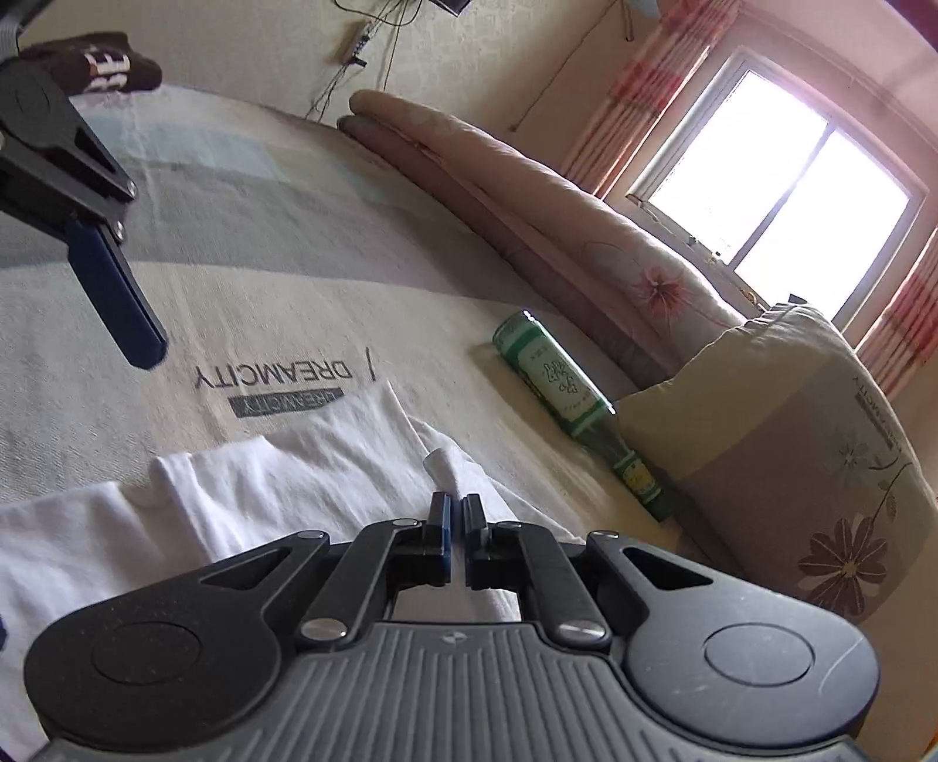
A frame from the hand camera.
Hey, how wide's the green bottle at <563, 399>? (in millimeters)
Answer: 49 millimeters.
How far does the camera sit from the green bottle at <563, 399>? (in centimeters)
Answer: 39.0 centimeters.
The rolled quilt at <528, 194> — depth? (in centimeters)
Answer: 71.4 centimeters.
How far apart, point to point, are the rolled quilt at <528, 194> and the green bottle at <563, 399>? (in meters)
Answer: 0.495 meters.
